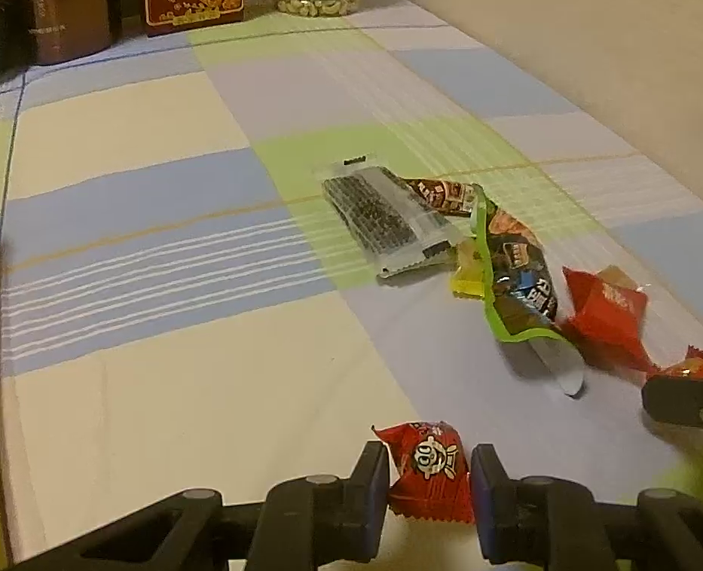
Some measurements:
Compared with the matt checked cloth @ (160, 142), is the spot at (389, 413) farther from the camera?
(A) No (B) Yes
A

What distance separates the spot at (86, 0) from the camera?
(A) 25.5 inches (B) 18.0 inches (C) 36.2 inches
B

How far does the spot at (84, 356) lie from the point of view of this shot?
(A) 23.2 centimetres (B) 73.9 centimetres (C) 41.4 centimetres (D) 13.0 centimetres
A

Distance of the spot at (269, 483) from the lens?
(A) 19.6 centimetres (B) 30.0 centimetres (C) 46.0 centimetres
A

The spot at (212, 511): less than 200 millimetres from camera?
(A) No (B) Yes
B

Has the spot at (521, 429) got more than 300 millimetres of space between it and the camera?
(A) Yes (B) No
B

